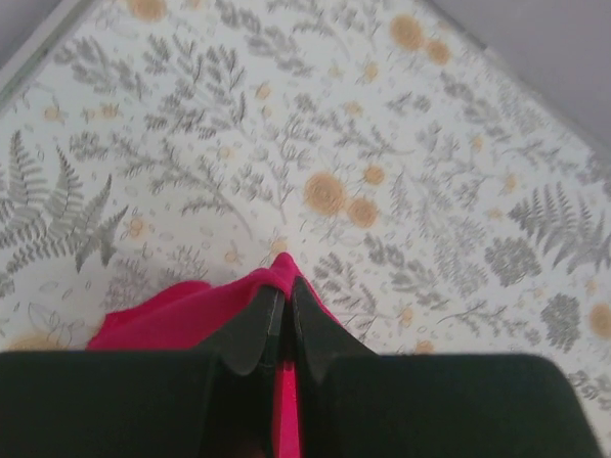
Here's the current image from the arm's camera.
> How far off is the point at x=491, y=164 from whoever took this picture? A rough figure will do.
44 cm
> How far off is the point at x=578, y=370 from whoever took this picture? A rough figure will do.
44 cm
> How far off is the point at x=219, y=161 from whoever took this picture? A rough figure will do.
34 cm
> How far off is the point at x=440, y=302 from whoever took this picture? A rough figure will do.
39 cm
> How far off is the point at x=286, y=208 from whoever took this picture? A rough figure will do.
35 cm
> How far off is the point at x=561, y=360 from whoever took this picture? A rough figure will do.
43 cm
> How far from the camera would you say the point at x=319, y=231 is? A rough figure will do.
36 cm
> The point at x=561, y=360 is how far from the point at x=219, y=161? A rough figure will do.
41 cm
